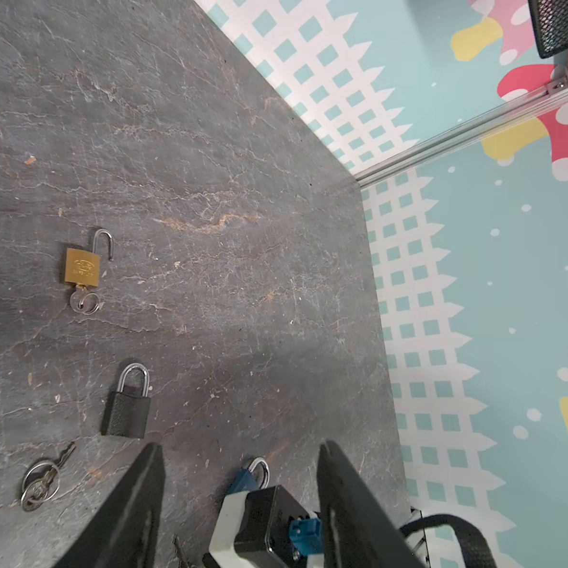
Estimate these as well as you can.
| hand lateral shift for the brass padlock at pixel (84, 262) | 11.3 centimeters left |
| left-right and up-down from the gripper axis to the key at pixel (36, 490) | 12.2 centimeters left and 10.8 centimeters down |
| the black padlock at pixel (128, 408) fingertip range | 17.2 centimeters |
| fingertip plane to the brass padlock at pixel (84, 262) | 16.1 centimeters |
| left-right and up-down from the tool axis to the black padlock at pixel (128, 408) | 8.0 centimeters left and 10.2 centimeters down |
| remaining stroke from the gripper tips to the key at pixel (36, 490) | 6.1 centimeters |
